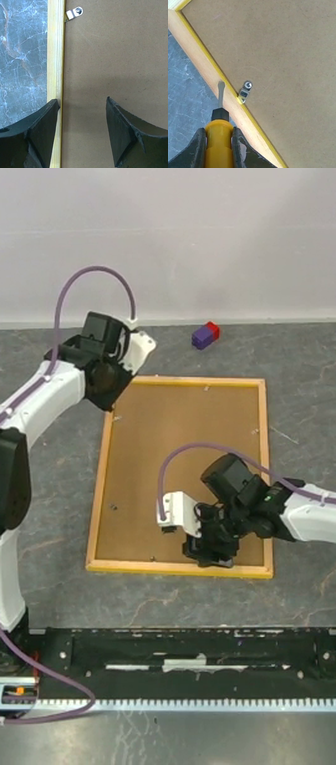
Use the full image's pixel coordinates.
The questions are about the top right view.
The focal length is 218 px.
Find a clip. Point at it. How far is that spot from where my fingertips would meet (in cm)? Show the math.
Where the fingertips would meet: at (219, 132), depth ≈ 14.9 cm
Clip: at (245, 91), depth ≈ 20.2 cm
Ahead = object depth - fingertip depth = 20.2 - 14.9 = 5.3 cm
Right of the fingertips ≈ 2.3 cm
Down from the fingertips ≈ -3.2 cm
Distance = sqrt(ahead^2 + right^2 + down^2) = sqrt(5.3^2 + 2.3^2 + (-3.2)^2) = 6.6 cm
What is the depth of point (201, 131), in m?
0.13
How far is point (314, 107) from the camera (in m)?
0.19
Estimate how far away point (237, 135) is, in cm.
12.4
